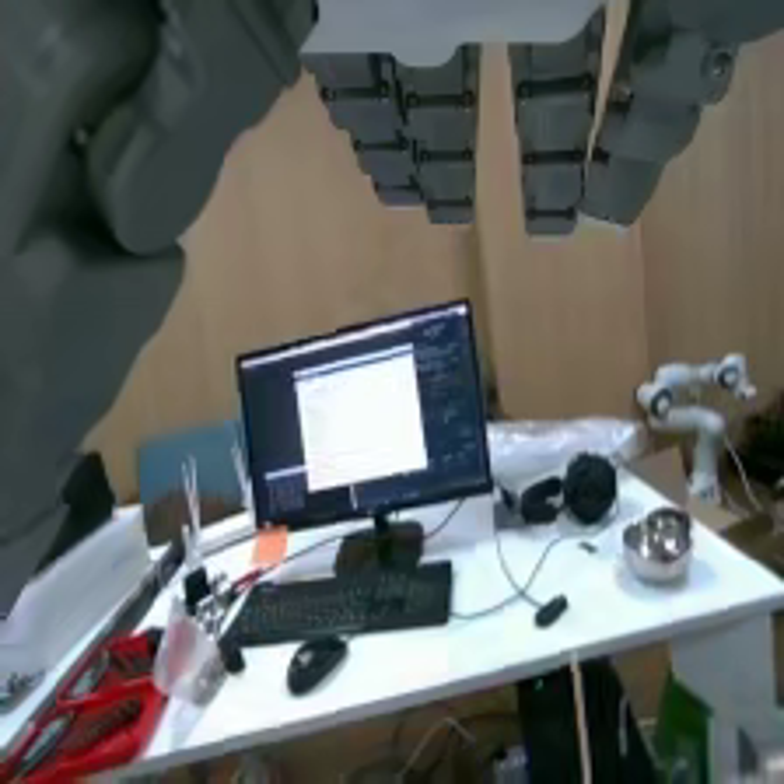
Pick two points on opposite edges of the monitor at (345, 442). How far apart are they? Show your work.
Real size ~ 54.3 cm
Opposite edges: (250, 454), (483, 426)
Size in the image = sqrt((483 - 250)**2 + (454 - 426)**2) = 235 px
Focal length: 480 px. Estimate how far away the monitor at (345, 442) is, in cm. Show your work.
Depth = focal length * real size / size in the image = 480 * 54.3 / 235 = 110.9 cm
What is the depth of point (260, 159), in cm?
265.3
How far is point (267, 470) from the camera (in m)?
1.126
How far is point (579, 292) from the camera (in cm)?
260.7
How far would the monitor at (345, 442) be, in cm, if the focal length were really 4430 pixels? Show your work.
Depth = focal length * real size / size in the image = 4430 * 54.3 / 235 = 1023.6 cm
